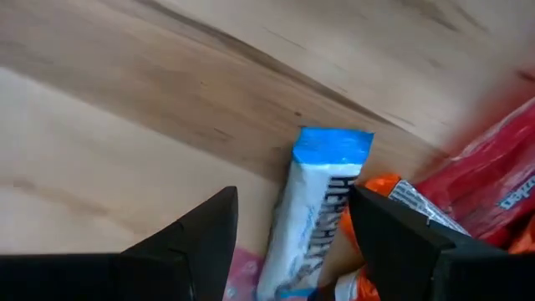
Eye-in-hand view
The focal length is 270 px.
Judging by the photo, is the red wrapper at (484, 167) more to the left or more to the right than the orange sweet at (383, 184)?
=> right
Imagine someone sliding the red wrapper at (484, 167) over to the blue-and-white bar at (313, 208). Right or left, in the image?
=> left
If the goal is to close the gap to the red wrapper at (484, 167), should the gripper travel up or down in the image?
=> up
